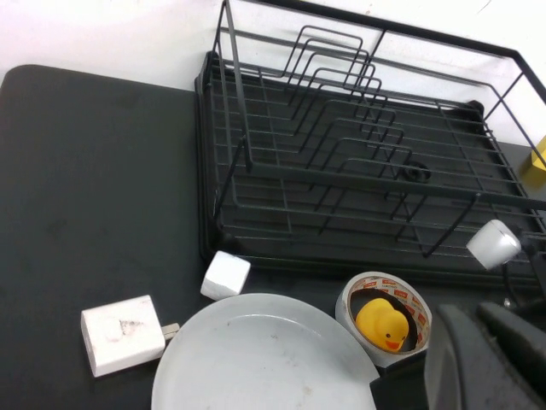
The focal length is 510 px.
1. how wide the yellow duck at (x=380, y=322) is?
A: 2 cm B: 5 cm C: 3 cm
B
2. how far away is the rack at (x=384, y=154) from the plate at (x=254, y=350)
A: 36 cm B: 21 cm
A
3. Say the depth of the rack at (x=384, y=154).
A: 69 cm B: 124 cm
A
4. Does the charger at (x=124, y=333) have a width larger than 12 cm?
A: No B: Yes
A
